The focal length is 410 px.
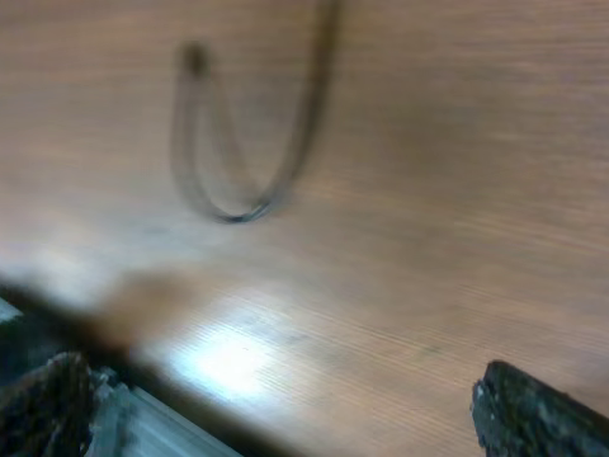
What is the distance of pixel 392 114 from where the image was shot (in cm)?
20.2

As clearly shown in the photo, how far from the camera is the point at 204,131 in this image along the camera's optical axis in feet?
0.88

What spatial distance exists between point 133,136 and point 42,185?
0.14 metres

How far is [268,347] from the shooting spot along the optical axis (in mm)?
240

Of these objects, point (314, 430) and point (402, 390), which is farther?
point (314, 430)

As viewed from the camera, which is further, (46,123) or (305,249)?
(46,123)

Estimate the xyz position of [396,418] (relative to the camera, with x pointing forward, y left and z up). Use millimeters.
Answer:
(200, -44, -92)

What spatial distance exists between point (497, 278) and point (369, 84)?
0.362 feet

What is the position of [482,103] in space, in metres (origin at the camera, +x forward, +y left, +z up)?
(0.181, -0.077, 0.054)

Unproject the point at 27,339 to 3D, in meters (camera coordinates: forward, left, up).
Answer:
(0.335, 0.233, -0.093)

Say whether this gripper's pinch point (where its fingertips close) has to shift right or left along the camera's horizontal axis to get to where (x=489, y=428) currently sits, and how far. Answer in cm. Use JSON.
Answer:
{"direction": "right", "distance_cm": 4.5}

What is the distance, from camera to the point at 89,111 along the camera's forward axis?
34.0 centimetres

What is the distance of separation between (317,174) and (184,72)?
0.13 m

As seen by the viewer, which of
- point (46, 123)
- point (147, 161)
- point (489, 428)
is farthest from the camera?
point (46, 123)

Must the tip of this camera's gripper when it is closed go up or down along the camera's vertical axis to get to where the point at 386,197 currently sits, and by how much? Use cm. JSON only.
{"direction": "up", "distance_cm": 5.0}

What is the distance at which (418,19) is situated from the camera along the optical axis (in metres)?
0.20

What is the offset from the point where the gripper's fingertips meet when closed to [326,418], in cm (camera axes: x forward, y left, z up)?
(12.5, -1.6, -6.7)

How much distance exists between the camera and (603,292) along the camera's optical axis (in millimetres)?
159

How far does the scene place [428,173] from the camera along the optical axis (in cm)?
19.3

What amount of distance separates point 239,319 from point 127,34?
23.6 centimetres

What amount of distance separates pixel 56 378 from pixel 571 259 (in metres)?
0.18

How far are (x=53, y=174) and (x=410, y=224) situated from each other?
1.101ft

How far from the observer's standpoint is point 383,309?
20.4 cm

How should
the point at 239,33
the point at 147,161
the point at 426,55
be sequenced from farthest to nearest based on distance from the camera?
the point at 147,161 > the point at 239,33 > the point at 426,55

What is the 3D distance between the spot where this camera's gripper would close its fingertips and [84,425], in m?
0.05

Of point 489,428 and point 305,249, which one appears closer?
point 489,428

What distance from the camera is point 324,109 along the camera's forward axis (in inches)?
8.72
